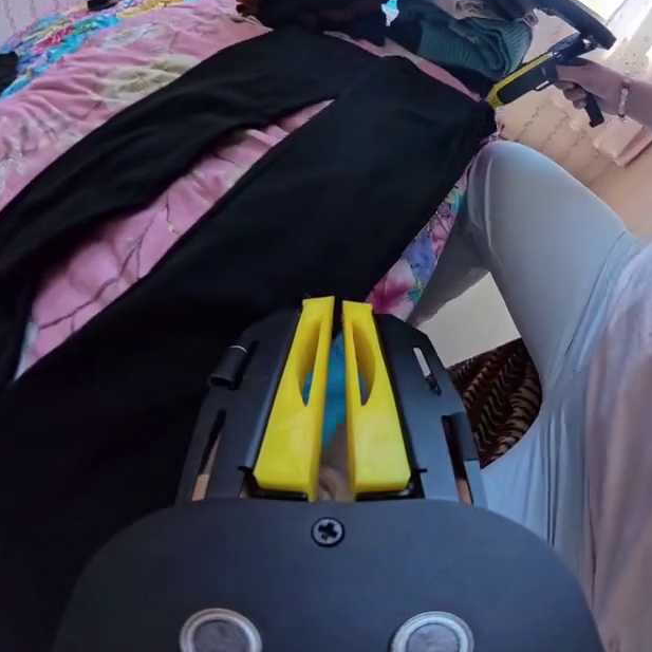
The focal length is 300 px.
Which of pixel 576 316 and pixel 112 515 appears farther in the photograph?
pixel 576 316

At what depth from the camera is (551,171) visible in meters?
0.301

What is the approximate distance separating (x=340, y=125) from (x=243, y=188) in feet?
0.476

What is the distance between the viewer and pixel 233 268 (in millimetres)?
221

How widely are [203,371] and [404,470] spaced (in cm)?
16.9

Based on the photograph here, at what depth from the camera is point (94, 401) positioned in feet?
0.568

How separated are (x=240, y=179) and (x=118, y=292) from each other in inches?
5.81

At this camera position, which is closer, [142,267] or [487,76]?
[142,267]

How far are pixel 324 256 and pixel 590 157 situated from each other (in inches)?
70.88

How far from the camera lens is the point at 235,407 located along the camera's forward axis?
0.256 ft

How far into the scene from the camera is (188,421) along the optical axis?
189mm

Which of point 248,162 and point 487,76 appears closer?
point 248,162

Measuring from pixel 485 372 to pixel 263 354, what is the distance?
0.444 metres

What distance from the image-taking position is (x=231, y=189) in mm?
244

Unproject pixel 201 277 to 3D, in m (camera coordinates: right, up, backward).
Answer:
(-0.095, 0.036, -0.214)

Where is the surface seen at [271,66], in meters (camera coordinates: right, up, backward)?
(-0.082, 0.362, -0.314)

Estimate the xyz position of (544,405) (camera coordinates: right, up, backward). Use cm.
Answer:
(20.6, -8.0, -23.2)

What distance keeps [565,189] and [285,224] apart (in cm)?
35.1

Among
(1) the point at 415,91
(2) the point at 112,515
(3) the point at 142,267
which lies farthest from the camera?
(1) the point at 415,91

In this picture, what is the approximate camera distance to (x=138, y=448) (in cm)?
17.5

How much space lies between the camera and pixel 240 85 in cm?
29.2

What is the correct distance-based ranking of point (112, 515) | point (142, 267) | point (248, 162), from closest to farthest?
point (112, 515)
point (142, 267)
point (248, 162)

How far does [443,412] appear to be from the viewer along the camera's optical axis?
0.076m
